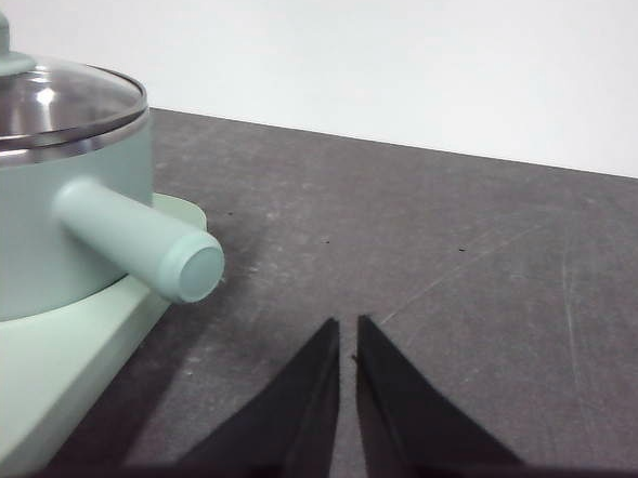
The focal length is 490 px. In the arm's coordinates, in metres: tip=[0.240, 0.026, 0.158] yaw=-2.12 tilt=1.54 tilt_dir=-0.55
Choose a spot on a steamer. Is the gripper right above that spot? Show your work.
Steamer: at (56, 229)
Spot straight below the gripper: below the image
Error right in the image ≈ -0.136 m
Error up in the image ≈ 0.109 m
Image right, in the arm's axes = (cos(yaw), sin(yaw)) = (cos(-2.12), sin(-2.12)) = (-0.522, -0.853)
Image up, in the arm's axes = (-sin(yaw), cos(yaw)) = (0.853, -0.522)
Move = error right × image right + error up × image up = -0.136 × (-0.522, -0.853) + 0.109 × (0.853, -0.522) = (0.164, 0.059) m
New position = tip + move = (0.240, 0.026) + (0.164, 0.059) = (0.404, 0.085) m
Length of the move = √(0.164² + 0.059²) = 0.174 m
Lined up (within 0.02 m)? 0.174 ≥ 0.02, so no
